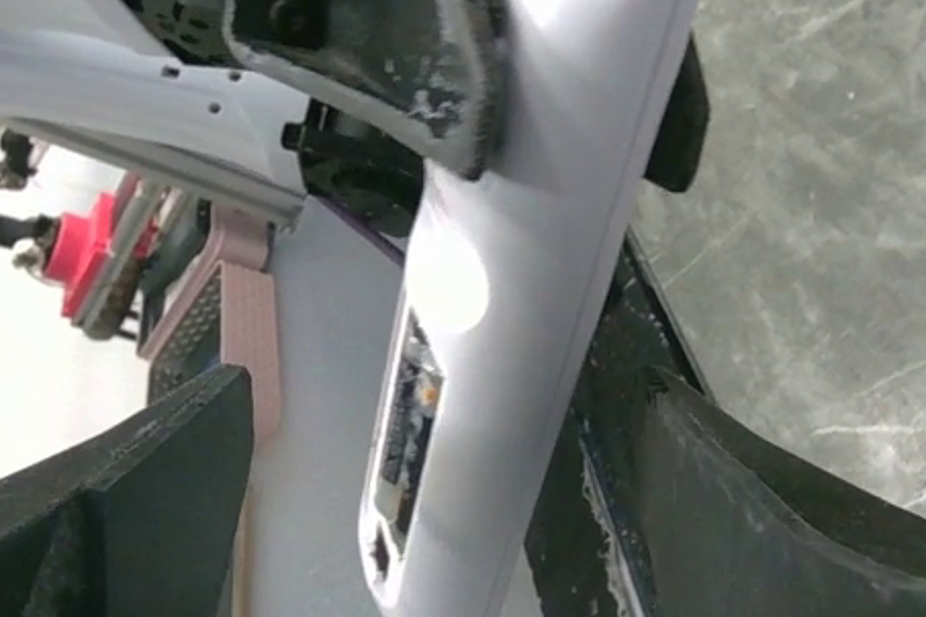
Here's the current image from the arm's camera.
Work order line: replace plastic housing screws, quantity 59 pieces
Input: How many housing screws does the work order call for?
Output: The work order calls for 59 pieces.
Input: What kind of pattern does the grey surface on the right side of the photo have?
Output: Marble-like, with pale veins
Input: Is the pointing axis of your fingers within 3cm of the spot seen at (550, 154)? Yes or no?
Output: No.
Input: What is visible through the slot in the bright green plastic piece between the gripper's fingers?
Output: The plastic piece is white rather than green, and small electronic-looking parts show through its slot.
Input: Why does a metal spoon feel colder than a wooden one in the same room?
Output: Metal conducts heat away from your hand faster than wood does.
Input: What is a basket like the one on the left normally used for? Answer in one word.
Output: Storage
